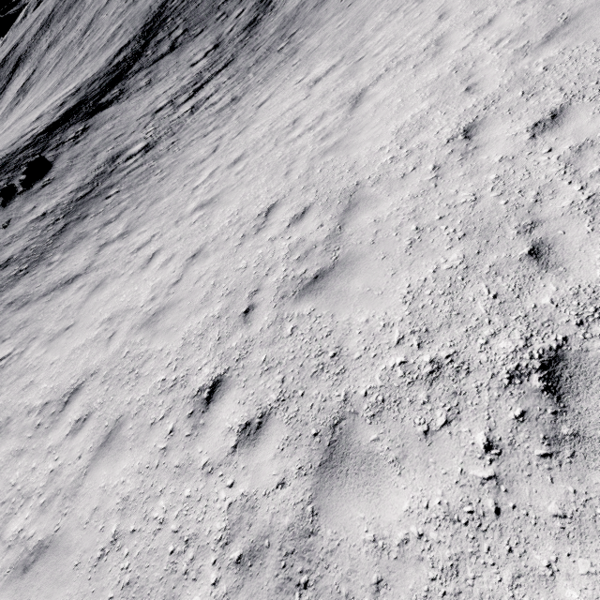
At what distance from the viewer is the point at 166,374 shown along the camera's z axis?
5359 mm

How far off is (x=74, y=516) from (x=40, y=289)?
9922 mm

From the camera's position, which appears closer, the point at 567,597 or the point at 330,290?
the point at 567,597

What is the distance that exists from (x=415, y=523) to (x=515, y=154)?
4.77m

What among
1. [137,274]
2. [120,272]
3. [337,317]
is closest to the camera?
[337,317]

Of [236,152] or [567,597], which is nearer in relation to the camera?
[567,597]

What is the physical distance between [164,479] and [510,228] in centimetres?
553

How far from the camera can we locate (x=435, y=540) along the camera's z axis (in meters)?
2.45

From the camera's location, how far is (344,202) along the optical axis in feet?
18.9

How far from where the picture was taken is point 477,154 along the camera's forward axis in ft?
15.1

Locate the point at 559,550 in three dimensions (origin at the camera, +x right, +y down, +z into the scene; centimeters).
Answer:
(180, 175, 209)

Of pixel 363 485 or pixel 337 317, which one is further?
pixel 337 317

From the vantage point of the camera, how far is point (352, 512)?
9.37ft

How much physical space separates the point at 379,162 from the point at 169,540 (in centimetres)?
679

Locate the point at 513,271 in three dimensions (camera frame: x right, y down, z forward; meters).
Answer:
(2.37, -0.32, 3.34)

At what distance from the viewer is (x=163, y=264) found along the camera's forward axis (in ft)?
26.7

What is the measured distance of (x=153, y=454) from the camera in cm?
443

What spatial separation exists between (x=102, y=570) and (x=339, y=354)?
3998 mm

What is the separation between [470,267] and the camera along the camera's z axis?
3.64m

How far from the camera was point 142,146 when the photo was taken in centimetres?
1688

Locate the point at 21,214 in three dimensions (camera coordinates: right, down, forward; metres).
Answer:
(-16.89, -5.20, 18.17)

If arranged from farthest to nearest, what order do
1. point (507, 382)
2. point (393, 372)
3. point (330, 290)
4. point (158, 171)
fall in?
1. point (158, 171)
2. point (330, 290)
3. point (393, 372)
4. point (507, 382)

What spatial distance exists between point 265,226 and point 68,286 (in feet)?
27.0
